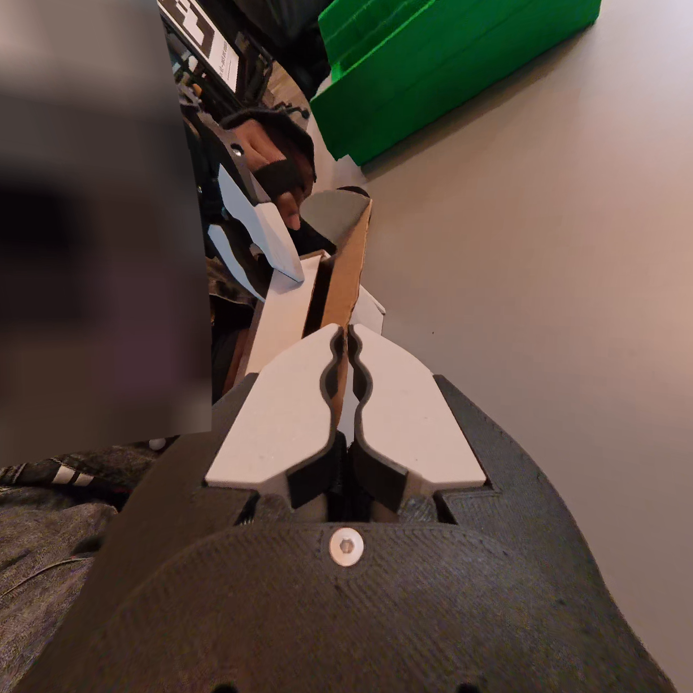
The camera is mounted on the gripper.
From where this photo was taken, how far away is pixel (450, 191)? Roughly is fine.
Around 0.30 m
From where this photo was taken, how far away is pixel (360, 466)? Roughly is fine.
Around 0.08 m
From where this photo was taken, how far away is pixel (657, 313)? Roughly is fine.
Around 0.18 m
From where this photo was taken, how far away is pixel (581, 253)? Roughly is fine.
Around 0.21 m
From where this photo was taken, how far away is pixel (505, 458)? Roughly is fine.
Around 0.07 m
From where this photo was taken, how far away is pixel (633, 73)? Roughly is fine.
Around 0.24 m
